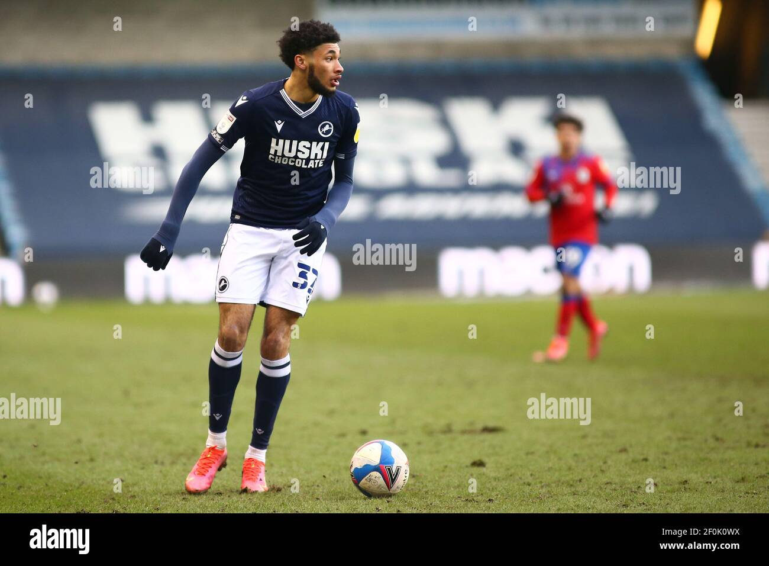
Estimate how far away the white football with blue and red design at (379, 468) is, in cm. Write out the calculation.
Endpoints: (349, 468), (409, 468)
Physical size: about 26.6 cm
Size in pixels = 409 - 349 = 60 px
Focal length: about 2160 px
Depth = focal length * physical size / size in pixels = 2160 * 26.6 / 60 = 957.6 cm
